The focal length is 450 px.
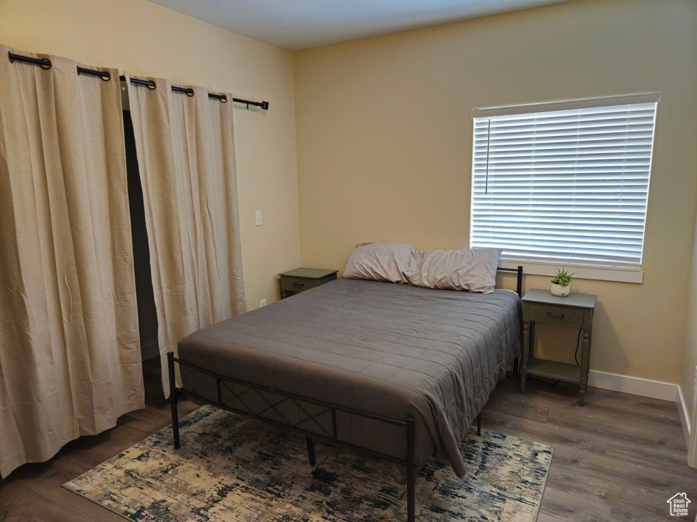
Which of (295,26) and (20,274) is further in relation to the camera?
(295,26)

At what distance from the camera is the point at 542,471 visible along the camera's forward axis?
2311 mm

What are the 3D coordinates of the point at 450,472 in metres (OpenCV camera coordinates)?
(0.53, 1.10, 2.32)

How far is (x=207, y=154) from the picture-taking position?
3.22 m

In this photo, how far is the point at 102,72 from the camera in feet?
8.38

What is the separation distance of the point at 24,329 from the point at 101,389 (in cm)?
58

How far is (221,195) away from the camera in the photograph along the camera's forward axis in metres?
3.42

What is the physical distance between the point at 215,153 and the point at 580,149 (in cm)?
261

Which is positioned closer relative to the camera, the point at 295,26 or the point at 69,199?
the point at 69,199

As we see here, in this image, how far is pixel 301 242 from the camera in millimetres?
4453

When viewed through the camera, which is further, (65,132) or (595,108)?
(595,108)

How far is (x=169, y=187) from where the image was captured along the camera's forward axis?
2.95 m

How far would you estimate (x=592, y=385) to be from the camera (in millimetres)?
3268

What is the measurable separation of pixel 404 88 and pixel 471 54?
57 cm

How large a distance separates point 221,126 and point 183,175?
550mm

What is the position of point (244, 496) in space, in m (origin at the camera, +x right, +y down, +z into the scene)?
(-0.50, 1.15, 2.18)

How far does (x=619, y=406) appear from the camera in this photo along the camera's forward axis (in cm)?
298

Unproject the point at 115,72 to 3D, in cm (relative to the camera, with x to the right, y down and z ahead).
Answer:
(-135, -109, 260)

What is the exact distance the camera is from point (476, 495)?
215 cm

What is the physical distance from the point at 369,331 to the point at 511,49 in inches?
90.1

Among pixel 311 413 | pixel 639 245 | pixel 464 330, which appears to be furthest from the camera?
pixel 639 245

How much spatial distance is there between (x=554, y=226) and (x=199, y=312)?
2667mm

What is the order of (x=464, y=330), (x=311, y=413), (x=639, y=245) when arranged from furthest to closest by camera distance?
(x=639, y=245), (x=464, y=330), (x=311, y=413)
